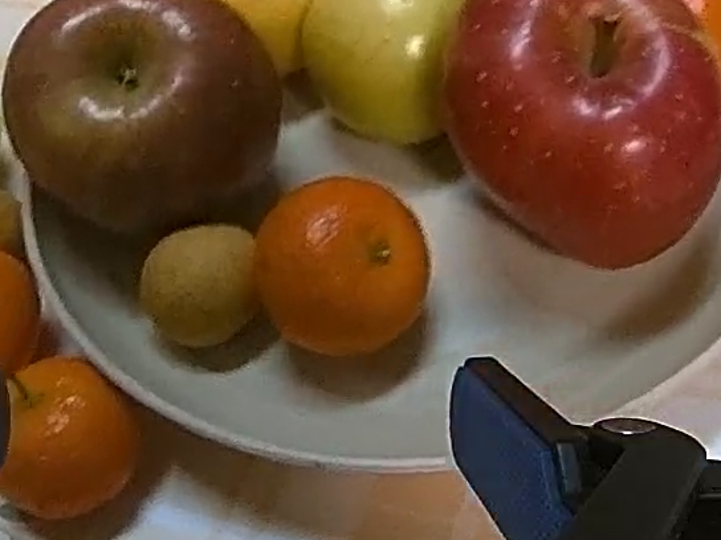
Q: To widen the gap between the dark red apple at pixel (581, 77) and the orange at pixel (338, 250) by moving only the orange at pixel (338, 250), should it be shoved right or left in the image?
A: left
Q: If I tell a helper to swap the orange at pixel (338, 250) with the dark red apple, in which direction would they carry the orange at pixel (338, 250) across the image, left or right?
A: right
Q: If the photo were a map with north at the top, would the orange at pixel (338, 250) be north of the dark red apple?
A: no
